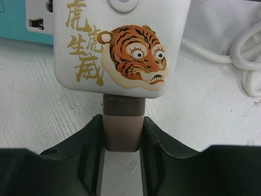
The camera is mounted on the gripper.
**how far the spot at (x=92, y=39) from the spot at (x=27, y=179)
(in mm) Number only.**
69

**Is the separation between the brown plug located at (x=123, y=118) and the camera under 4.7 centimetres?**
no

